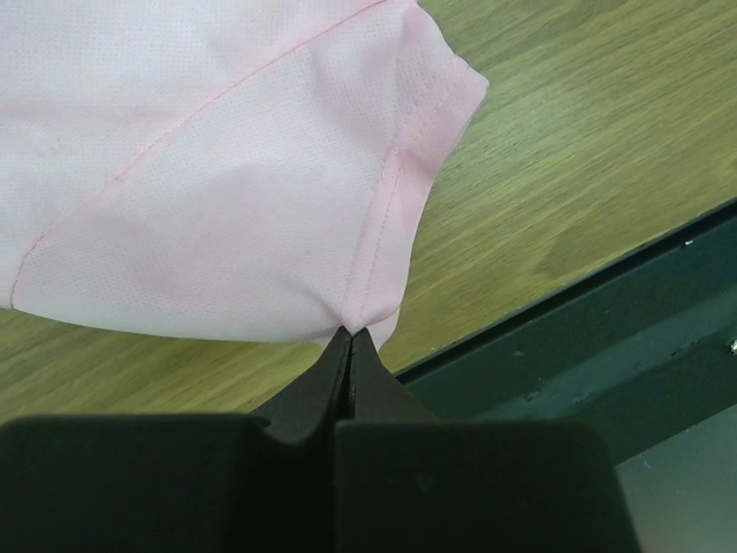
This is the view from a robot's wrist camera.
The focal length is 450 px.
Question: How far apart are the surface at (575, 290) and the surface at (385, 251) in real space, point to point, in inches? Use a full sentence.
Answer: The segment joining the surface at (575, 290) and the surface at (385, 251) has a length of 4.4 in.

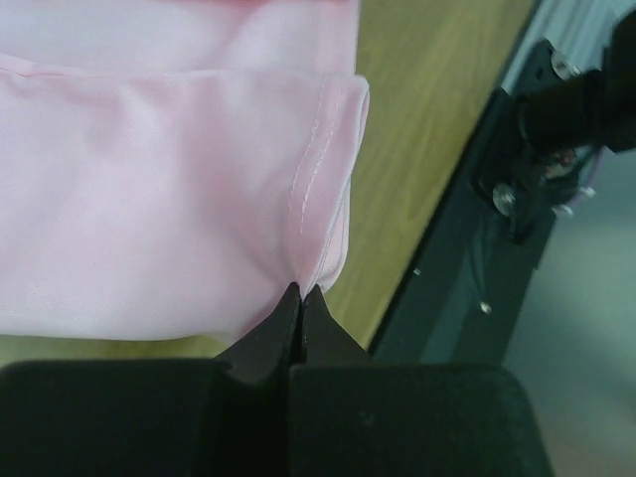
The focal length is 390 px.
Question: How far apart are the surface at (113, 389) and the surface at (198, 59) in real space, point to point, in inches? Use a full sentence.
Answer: The segment joining the surface at (113, 389) and the surface at (198, 59) has a length of 7.9 in.

